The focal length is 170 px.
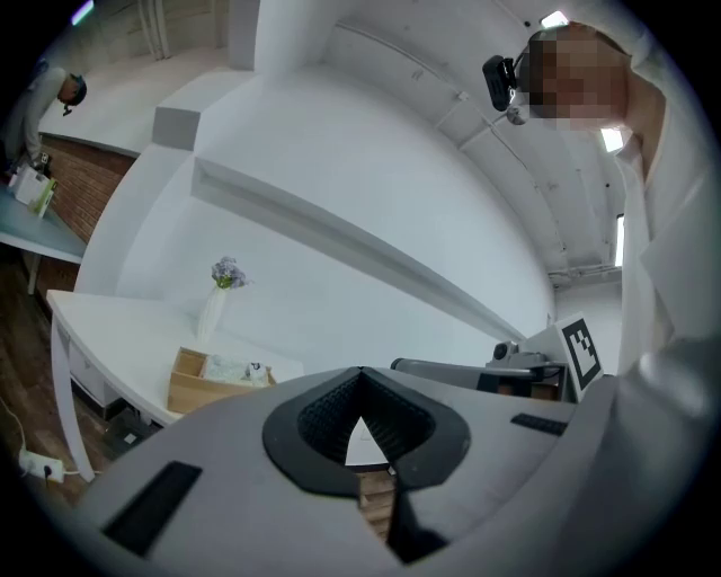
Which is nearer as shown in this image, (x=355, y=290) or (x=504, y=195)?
(x=355, y=290)

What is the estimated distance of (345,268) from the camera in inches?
37.04

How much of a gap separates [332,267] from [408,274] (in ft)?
1.648

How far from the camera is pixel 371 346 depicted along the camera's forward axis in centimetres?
95.7

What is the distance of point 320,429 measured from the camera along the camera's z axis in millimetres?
67

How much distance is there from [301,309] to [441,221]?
1067 mm

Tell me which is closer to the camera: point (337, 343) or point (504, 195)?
point (337, 343)

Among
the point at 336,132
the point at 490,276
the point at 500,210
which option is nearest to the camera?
the point at 336,132

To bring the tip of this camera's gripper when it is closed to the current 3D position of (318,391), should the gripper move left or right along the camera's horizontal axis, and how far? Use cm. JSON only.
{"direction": "left", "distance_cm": 2.9}

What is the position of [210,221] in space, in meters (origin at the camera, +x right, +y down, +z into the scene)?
(-0.779, -0.342, 0.685)

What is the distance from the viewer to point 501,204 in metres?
1.647

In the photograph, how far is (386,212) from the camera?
2.966ft

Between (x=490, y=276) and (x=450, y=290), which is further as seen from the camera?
(x=490, y=276)

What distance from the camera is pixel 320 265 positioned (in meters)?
0.890

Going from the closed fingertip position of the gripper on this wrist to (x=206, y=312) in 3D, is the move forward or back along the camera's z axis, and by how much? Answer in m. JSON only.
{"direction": "forward", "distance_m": 0.377}

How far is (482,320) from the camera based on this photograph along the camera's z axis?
139.7 cm

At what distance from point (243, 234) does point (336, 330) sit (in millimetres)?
697

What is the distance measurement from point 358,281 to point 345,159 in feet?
2.347

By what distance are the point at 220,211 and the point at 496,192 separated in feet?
8.984

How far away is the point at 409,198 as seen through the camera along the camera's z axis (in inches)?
39.01

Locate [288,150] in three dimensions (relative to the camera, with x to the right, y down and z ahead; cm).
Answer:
(-37.4, -72.4, 72.0)

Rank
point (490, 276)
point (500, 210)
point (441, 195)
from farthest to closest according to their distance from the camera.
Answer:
point (500, 210), point (490, 276), point (441, 195)

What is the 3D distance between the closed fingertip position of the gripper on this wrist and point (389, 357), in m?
0.979

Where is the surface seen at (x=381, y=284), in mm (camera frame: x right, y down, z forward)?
(130, -14, 1017)

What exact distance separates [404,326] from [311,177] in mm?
1010

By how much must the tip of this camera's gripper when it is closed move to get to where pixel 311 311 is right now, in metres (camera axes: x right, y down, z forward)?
(-0.256, 0.074, 0.741)

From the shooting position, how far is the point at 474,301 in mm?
1198
